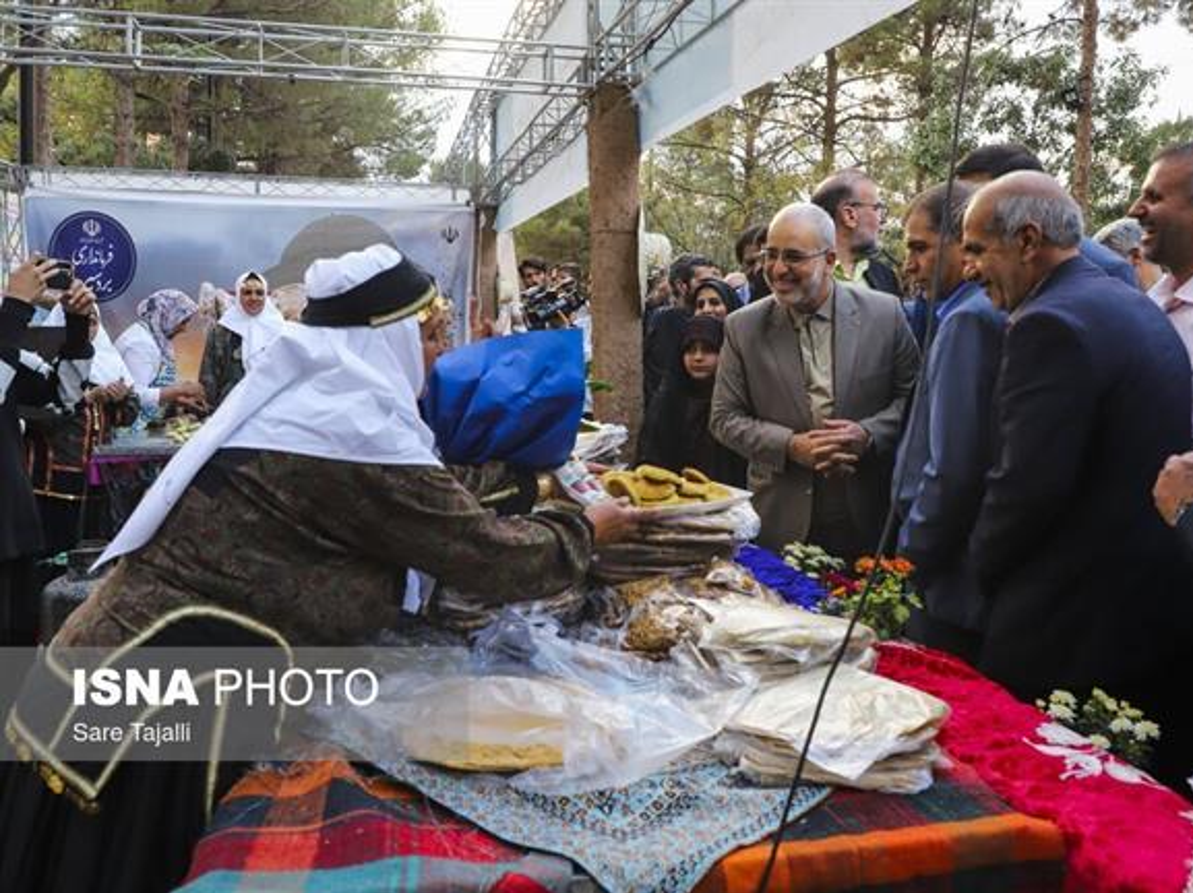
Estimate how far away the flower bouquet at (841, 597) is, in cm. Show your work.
Edge pixels: (780, 554), (913, 573)
Actual size ≈ 30.5 cm
Apparent size = sqrt((913 - 780)^2 + (573 - 554)^2) = 134 px
Focal length ≈ 1080 px
Depth = focal length * actual size / apparent size = 1080 * 30.5 / 134 = 245.8 cm
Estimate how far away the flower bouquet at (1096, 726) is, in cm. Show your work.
Edge pixels: (1038, 700), (1149, 756)
Actual size ≈ 22.8 cm
Apparent size = sqrt((1149 - 1038)^2 + (756 - 700)^2) = 124 px
Depth = focal length * actual size / apparent size = 1080 * 22.8 / 124 = 198.6 cm
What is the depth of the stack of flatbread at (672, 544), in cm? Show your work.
Edge pixels: (593, 559), (737, 542)
Actual size ≈ 32.1 cm
Apparent size = sqrt((737 - 593)^2 + (559 - 542)^2) = 145 px
Depth = focal length * actual size / apparent size = 1080 * 32.1 / 145 = 239.1 cm
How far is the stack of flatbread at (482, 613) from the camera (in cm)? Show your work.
Edge pixels: (425, 611), (581, 610)
Actual size ≈ 30.6 cm
Apparent size = sqrt((581 - 425)^2 + (611 - 610)^2) = 156 px
Depth = focal length * actual size / apparent size = 1080 * 30.6 / 156 = 211.8 cm
